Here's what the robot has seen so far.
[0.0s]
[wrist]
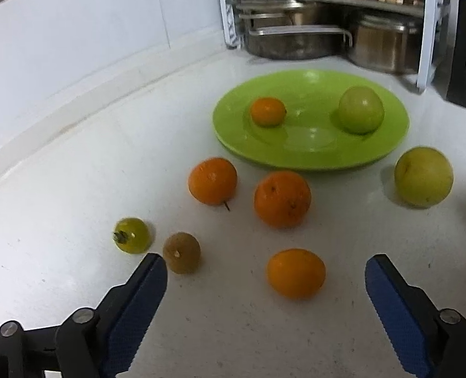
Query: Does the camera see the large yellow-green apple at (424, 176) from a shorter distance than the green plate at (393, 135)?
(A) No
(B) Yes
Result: B
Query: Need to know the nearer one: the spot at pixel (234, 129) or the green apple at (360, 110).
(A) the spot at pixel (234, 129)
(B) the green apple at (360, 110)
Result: B
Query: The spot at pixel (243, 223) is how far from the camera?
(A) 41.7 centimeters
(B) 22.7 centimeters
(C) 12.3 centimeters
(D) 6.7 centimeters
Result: B
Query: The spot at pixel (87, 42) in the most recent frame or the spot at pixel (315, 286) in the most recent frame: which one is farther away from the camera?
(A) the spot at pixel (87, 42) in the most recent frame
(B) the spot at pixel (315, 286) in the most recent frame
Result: A
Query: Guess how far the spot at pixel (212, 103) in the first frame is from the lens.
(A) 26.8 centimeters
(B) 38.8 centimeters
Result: B
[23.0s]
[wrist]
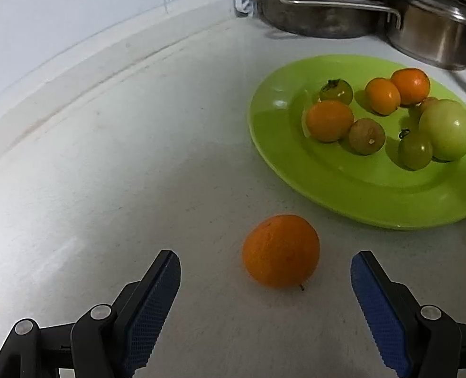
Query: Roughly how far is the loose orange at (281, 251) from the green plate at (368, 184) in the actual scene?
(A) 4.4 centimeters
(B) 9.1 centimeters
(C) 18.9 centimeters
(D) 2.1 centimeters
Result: B
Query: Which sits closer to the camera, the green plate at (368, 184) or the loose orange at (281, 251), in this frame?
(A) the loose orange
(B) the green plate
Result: A
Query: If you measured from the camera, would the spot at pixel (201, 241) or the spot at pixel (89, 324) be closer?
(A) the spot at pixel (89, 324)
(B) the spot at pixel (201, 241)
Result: A
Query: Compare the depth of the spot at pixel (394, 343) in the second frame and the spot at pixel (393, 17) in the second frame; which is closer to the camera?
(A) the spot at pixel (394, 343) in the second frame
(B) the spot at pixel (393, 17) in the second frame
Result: A
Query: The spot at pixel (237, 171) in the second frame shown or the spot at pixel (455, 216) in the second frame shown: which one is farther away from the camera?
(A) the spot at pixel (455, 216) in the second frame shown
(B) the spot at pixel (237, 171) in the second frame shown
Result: B
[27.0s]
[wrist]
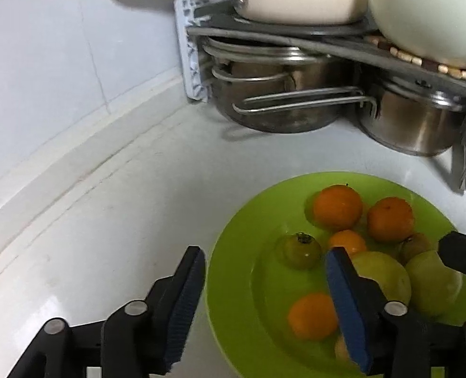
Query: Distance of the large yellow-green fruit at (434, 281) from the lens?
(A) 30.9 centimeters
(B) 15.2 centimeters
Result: B
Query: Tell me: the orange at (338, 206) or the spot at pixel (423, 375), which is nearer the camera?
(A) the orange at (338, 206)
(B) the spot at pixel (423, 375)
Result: B
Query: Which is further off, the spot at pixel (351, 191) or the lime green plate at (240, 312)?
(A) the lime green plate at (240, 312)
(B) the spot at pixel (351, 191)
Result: B
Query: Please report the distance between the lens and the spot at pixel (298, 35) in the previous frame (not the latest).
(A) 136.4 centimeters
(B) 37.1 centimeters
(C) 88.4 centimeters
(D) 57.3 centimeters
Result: B
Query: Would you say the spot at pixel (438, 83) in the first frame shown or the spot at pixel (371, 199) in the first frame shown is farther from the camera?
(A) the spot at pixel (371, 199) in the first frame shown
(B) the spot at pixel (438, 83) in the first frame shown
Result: B
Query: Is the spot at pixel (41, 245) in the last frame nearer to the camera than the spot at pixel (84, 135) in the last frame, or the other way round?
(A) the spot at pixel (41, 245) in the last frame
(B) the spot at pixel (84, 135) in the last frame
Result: A
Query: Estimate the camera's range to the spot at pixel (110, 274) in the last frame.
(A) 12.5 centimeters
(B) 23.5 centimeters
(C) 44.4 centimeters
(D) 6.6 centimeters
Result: B
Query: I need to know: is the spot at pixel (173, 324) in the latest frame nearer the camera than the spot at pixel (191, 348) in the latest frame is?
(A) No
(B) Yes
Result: B
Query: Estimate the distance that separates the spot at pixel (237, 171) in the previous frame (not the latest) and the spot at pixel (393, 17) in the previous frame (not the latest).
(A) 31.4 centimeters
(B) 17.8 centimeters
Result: A
